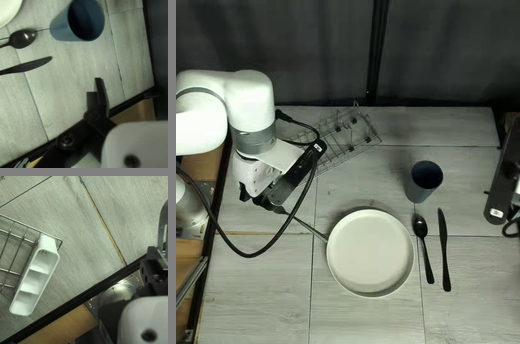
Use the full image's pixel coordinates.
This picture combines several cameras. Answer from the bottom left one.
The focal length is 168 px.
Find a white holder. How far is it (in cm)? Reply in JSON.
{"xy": [50, 242], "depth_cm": 33.9}
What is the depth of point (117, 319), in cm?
9.2
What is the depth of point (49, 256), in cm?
32.8
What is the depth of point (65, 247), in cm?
41.5
